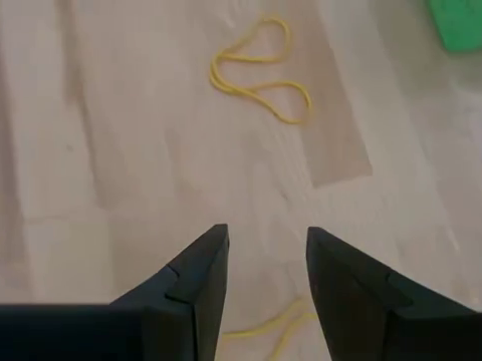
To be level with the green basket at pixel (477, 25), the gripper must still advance 0.163 m.
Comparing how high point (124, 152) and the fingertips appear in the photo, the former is higher.
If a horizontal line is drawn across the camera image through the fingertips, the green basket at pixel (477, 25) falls above it.
